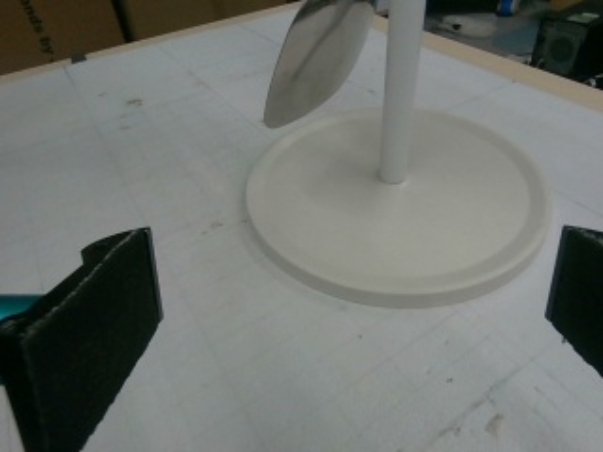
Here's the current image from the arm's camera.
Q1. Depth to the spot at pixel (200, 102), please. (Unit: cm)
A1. approx. 43.3 cm

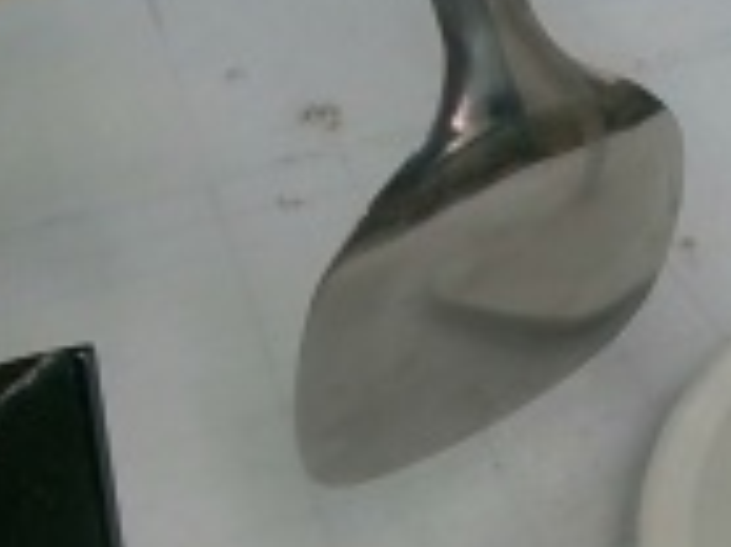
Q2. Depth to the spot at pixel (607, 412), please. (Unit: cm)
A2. approx. 30.7 cm

